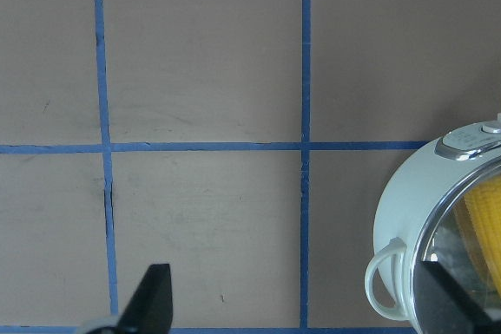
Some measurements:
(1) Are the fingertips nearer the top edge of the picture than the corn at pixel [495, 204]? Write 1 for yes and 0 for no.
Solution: 0.
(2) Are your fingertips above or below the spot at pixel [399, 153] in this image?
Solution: The fingertips appear below the spot at pixel [399, 153] in the image.
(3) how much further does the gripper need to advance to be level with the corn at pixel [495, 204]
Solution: 8.9 inches along the approach axis.
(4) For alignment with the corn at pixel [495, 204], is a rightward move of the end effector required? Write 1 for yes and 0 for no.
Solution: 1
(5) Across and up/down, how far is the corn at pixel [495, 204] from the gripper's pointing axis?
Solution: It's 8.6 inches to the right and 1.7 inches down in the gripper's frame.
